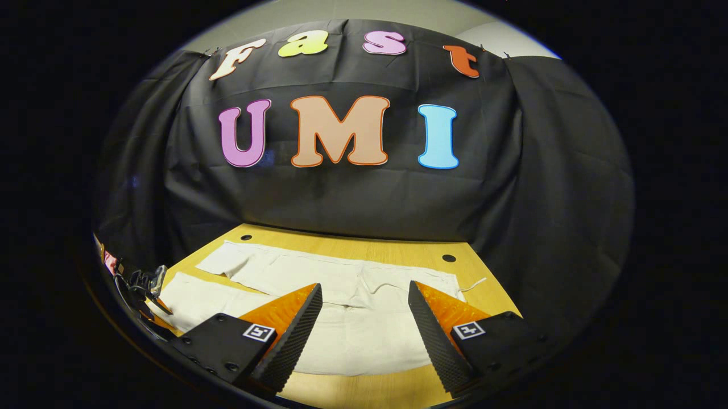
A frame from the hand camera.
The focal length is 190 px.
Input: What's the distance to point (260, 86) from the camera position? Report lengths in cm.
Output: Somewhere near 41.3 cm.
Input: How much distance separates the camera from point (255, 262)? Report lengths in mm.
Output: Estimated at 484 mm.
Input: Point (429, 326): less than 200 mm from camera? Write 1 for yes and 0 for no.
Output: 1
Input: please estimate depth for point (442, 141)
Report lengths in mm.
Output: About 555 mm.
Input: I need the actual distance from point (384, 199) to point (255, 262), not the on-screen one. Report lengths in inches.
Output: Best guess: 19.8 in.
